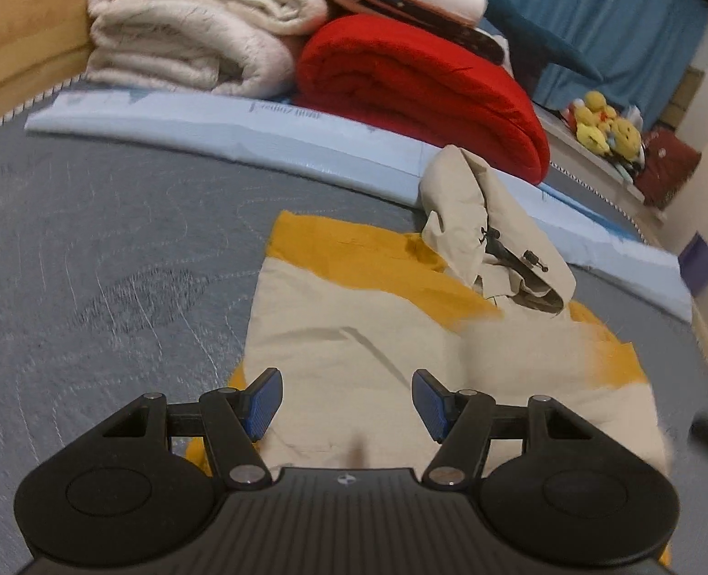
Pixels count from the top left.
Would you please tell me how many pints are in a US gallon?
There are eight US pints in a US gallon.
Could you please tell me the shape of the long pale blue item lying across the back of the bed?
It is a long, narrow, flat strip.
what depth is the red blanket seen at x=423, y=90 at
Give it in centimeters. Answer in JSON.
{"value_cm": 54.8}
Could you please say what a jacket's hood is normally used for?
It is normally used to cover the head and neck against rain, wind or cold.
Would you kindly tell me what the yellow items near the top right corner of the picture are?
Soft toys
